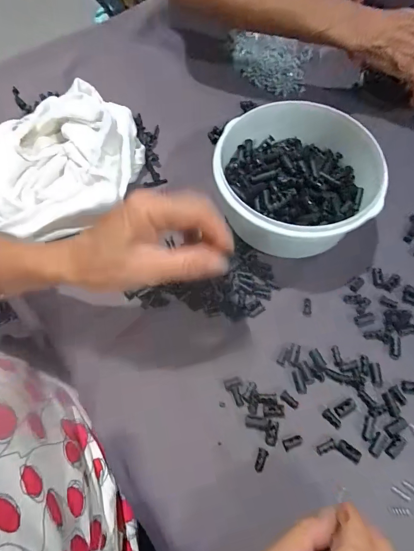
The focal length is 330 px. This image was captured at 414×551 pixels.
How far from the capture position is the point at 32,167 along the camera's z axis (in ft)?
1.25

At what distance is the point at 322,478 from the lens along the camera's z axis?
272mm

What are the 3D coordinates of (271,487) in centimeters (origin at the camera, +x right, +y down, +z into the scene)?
(5.3, 17.3, 27.0)

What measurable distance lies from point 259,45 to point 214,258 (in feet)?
1.37

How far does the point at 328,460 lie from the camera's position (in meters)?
0.28

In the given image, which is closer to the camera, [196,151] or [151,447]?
[151,447]

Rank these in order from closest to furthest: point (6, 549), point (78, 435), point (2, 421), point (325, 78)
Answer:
point (6, 549), point (2, 421), point (78, 435), point (325, 78)

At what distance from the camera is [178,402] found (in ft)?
0.98

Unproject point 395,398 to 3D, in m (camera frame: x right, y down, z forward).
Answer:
(0.170, 0.111, 0.294)

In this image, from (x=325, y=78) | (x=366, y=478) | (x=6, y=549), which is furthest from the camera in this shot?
(x=325, y=78)

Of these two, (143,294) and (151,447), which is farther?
(143,294)

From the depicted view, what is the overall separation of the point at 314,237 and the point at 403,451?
0.20 meters

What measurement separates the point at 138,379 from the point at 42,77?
0.46m

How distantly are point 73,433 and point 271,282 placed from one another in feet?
0.79

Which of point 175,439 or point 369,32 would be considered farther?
point 369,32

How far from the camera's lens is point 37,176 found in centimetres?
38.2

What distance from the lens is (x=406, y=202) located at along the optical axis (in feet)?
1.23

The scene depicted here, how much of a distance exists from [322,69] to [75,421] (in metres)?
0.55

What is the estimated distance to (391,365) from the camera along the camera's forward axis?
1.003 ft

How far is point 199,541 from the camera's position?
26.7 cm

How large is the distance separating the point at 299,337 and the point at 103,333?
0.624 ft

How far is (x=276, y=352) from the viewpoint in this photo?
31.4cm

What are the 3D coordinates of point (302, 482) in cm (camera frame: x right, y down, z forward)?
(7.8, 17.0, 27.1)
